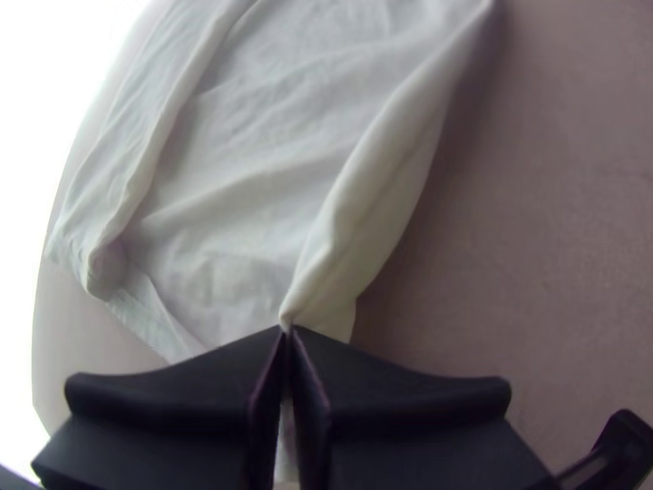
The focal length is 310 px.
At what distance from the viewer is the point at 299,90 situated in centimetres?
16.1

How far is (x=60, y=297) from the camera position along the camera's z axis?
24.1cm

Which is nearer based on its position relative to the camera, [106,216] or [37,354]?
[106,216]

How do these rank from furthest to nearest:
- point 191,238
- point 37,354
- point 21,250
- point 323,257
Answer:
point 21,250 → point 37,354 → point 191,238 → point 323,257

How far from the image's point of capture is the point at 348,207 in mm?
119

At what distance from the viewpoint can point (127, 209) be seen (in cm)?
18.6

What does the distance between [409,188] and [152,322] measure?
0.169 m

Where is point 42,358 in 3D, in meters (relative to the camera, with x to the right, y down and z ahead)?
(-0.355, 0.147, 0.254)

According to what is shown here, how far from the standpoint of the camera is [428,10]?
0.137 metres

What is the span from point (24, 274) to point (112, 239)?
14.77 inches

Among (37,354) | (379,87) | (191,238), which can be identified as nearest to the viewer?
(379,87)

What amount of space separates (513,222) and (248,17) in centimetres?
23.1

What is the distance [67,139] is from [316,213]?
40.7cm

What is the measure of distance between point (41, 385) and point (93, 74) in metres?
0.456

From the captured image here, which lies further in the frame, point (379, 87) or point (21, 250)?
point (21, 250)

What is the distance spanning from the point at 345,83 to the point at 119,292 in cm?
20.6

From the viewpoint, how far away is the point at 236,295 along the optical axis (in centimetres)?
15.4

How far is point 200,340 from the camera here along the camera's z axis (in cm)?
15.8

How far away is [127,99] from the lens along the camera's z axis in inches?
9.09

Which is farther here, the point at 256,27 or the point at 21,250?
the point at 21,250

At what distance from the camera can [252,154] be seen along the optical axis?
0.165 m

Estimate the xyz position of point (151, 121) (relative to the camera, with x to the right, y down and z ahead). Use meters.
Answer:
(-0.134, -0.099, 0.202)

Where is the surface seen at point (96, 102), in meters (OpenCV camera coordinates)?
(-0.278, -0.183, 0.281)
